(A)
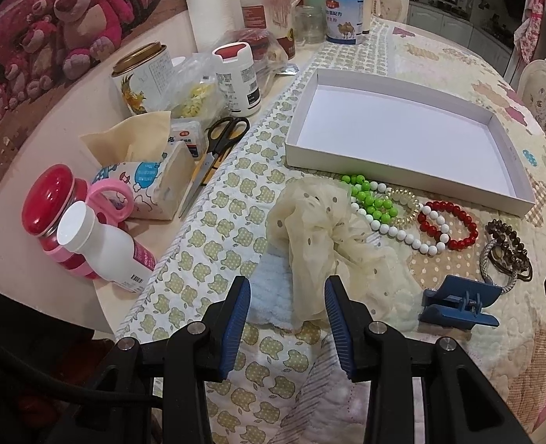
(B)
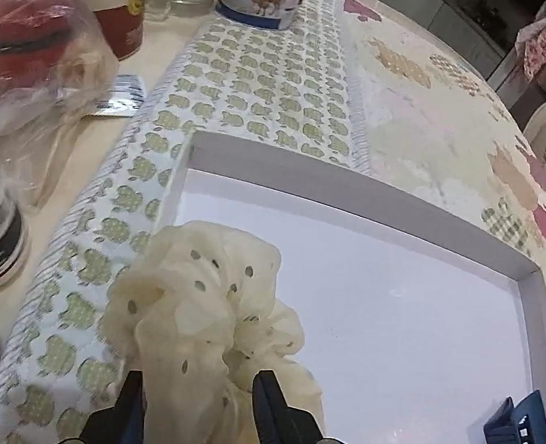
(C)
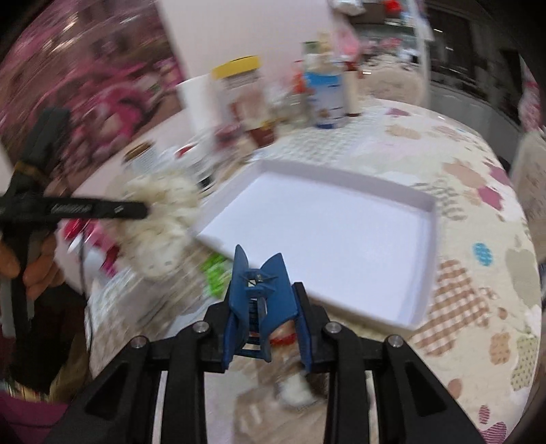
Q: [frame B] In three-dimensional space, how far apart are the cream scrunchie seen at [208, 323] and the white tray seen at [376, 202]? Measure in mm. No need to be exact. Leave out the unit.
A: 171
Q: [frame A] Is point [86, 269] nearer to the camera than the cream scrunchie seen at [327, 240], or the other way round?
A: cream scrunchie seen at [327, 240]
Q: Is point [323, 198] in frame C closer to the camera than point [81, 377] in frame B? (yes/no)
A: No
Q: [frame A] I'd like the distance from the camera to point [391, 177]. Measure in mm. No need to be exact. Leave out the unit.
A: 228
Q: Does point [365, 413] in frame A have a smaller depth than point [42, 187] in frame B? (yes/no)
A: Yes
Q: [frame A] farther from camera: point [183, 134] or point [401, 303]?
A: point [183, 134]
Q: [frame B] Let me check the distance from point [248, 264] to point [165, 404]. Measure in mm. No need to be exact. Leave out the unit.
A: 68
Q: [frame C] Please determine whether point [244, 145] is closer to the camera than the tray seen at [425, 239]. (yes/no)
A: No
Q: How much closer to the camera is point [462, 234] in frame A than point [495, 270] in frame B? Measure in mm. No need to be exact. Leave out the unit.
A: 89
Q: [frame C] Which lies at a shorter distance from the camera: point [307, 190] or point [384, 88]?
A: point [307, 190]
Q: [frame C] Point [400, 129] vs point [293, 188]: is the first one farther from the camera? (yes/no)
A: Yes
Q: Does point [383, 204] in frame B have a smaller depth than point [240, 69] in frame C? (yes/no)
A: Yes
